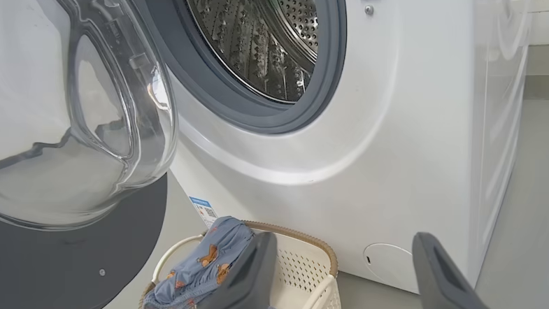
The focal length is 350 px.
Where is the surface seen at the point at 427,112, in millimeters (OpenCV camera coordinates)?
(147, -41, 318)

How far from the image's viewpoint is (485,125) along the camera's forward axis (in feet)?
1.107

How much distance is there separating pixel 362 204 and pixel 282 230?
162 mm

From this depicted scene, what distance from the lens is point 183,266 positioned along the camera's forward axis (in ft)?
1.824

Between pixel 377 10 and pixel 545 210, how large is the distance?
532 millimetres

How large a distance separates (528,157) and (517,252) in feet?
0.952

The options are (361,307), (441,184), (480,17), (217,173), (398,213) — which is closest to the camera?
(480,17)

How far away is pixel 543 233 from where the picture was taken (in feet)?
1.717

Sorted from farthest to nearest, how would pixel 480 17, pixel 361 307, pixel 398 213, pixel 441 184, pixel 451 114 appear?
pixel 361 307, pixel 398 213, pixel 441 184, pixel 451 114, pixel 480 17

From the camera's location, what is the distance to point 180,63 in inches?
21.57

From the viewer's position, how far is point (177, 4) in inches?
21.45

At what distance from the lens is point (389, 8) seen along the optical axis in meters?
0.305

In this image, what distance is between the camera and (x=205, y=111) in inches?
22.79

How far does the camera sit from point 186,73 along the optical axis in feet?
1.800

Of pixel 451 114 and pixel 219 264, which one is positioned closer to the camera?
pixel 451 114

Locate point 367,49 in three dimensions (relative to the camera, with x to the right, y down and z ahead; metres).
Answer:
(0.093, -0.105, 0.345)

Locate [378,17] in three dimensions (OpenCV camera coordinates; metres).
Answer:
(0.096, -0.127, 0.318)

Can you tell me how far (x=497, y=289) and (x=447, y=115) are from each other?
0.349 m

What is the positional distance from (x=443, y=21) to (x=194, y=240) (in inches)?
19.95

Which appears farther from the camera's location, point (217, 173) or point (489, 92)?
point (217, 173)

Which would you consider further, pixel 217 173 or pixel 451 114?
pixel 217 173

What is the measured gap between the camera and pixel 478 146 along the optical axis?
1.085 feet

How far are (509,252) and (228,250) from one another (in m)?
0.472
